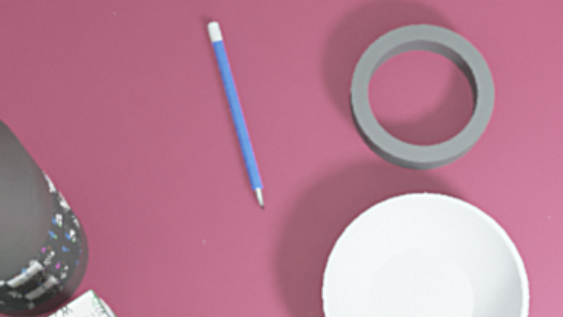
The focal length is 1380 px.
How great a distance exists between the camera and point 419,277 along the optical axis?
37.15 inches

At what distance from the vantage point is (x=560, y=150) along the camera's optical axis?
96.8cm

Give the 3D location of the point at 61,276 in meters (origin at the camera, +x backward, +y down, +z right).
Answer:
(-0.881, 0.075, -0.140)

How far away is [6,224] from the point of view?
0.714 meters

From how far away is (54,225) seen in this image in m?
0.808

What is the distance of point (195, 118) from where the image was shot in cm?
97.4

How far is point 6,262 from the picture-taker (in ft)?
2.485

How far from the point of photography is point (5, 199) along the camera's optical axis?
709mm

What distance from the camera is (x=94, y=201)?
96.0cm

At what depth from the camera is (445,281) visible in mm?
943
